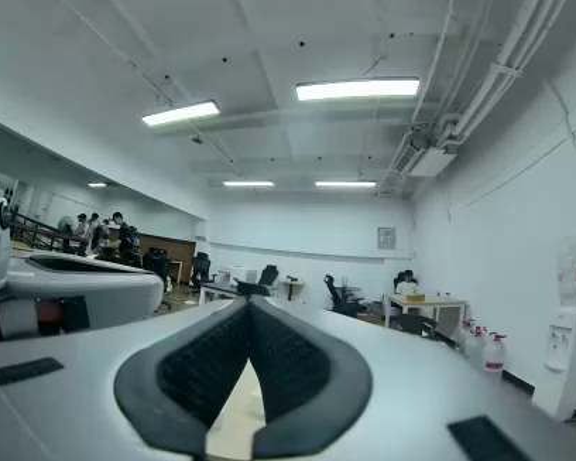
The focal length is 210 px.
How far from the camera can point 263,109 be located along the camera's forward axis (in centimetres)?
325.3

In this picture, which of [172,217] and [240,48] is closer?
[240,48]

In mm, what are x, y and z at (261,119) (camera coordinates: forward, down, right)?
(3261, -1860, -396)

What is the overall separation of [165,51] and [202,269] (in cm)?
461.0

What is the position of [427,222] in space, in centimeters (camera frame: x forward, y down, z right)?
(452.6, -8.8, 310.7)

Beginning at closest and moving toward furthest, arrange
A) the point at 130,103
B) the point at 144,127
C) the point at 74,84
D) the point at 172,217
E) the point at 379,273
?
the point at 74,84, the point at 130,103, the point at 144,127, the point at 379,273, the point at 172,217

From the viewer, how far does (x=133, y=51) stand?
1.875 metres

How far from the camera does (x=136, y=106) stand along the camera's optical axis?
9.664 ft

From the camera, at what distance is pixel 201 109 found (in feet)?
6.985

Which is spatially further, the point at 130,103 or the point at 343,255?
the point at 343,255

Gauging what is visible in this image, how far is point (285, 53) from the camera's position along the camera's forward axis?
7.158 feet

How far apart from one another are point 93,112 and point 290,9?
346.3 centimetres

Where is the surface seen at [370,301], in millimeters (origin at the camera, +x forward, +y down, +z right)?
(5361, 1807, 2088)

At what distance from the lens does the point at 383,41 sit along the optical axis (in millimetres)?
1892

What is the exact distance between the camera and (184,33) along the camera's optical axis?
1.780 meters

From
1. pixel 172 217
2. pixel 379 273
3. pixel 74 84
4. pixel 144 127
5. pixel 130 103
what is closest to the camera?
pixel 74 84

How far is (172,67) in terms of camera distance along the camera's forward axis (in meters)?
2.269

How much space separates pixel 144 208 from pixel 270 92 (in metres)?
5.363

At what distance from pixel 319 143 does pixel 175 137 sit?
313.0 centimetres

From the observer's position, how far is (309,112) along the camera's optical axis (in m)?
3.124

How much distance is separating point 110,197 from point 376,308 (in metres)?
7.724

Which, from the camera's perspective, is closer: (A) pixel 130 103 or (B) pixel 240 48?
(B) pixel 240 48

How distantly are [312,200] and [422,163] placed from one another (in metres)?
3.102
